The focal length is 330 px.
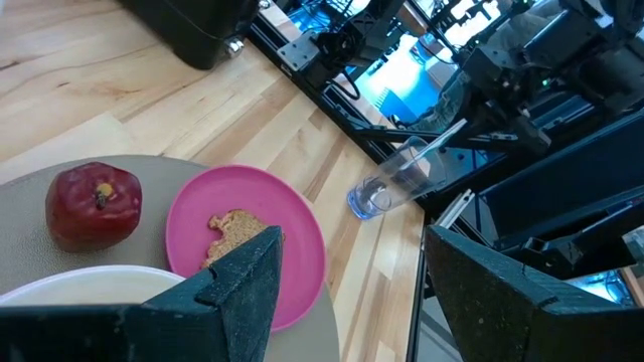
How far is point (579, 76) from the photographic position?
38.1 centimetres

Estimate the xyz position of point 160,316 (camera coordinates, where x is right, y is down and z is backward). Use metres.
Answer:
(-0.021, 0.017, -0.041)

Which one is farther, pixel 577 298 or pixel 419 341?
pixel 419 341

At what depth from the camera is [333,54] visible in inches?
22.98

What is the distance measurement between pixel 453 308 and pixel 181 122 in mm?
414

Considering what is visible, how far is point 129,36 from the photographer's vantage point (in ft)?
1.414

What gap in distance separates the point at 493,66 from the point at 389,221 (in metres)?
0.318

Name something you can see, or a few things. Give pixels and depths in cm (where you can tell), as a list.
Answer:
- apple [94,204]: 23.3 cm
- plate [254,195]: 42.1 cm
- glass [390,183]

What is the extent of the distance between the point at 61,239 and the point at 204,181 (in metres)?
0.149

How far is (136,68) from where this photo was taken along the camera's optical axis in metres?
0.413

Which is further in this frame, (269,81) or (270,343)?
(269,81)

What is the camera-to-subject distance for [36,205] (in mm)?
275

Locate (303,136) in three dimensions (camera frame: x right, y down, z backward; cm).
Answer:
(-3.8, -8.4, -57.4)

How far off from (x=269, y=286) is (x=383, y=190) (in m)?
0.450

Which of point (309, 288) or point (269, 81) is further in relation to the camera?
point (269, 81)

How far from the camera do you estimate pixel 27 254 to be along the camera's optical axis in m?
0.256

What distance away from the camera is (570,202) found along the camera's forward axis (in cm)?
285.4

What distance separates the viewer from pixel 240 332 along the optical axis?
0.222 ft
